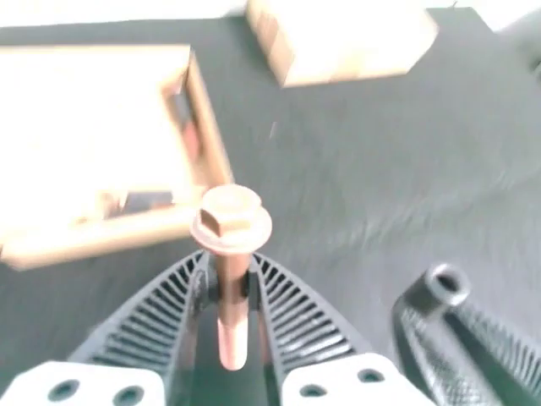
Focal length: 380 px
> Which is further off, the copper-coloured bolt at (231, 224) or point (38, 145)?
Point (38, 145).
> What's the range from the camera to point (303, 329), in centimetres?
9.2 centimetres.
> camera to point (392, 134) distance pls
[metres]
0.390 metres.
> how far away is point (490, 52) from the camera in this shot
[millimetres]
483 millimetres.
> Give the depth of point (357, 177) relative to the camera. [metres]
0.359 metres.
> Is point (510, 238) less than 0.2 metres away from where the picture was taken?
No.
